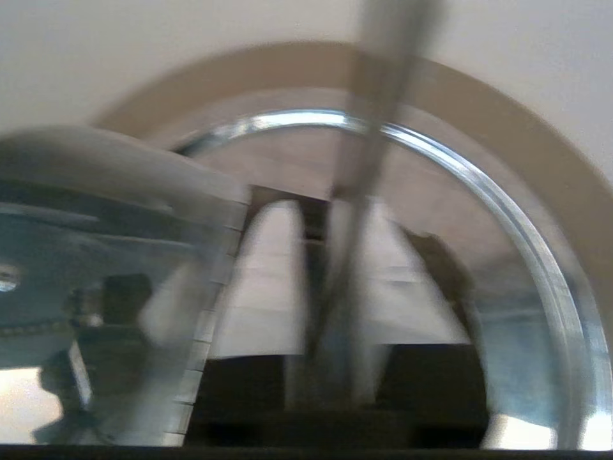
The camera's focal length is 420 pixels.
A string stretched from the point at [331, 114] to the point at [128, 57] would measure 12.3 cm.
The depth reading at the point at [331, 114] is 22.3 cm.
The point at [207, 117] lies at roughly 21.8 cm from the camera.
